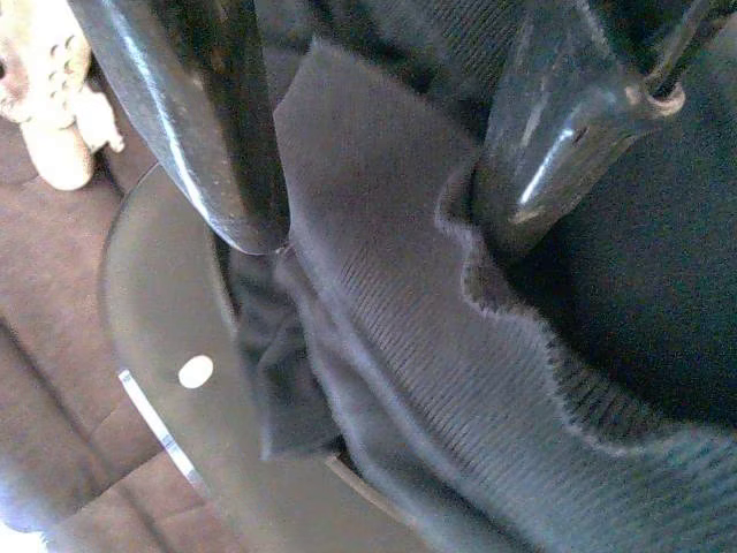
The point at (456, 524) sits 9.6 centimeters from the camera.
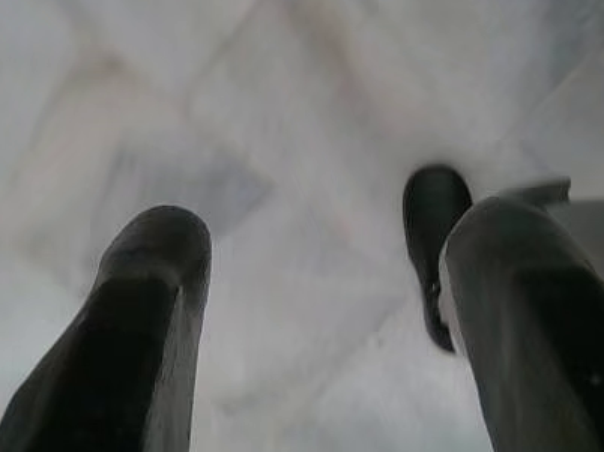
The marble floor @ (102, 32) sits 60.0 centimeters from the camera.
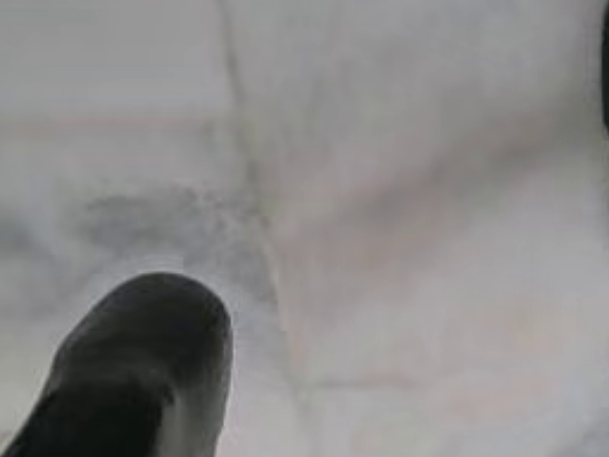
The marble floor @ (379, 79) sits 58.1 centimeters from the camera.
